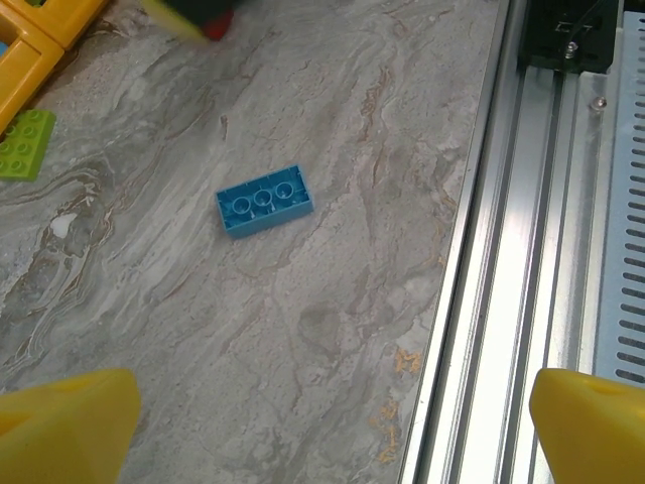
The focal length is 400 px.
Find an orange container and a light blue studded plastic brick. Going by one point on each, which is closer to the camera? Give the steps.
Orange container: pixel (32, 54), depth ≈ 31.8 cm
Light blue studded plastic brick: pixel (274, 199), depth ≈ 28.6 cm
Comparison: 28.6 < 31.8
Closer to the camera: light blue studded plastic brick
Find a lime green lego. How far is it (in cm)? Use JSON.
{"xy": [23, 146], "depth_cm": 32.4}
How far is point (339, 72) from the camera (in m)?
0.337
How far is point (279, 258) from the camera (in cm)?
28.8
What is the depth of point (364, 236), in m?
0.289
